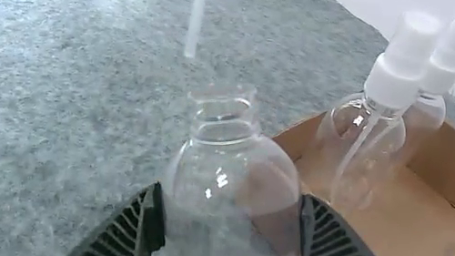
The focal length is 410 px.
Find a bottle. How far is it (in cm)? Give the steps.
Position in the image: (231, 182)
Edges: (165, 211), (298, 211)
Size in the image = 298 - 165 = 133 px
Real size: about 4.1 cm
Distance = focal length * real size / size in the image = 410 * 4.1 / 133 = 12.6 cm
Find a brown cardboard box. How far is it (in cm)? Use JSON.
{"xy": [453, 184], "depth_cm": 30.4}
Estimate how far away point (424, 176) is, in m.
0.319
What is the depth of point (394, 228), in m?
0.280
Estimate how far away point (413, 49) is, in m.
0.172
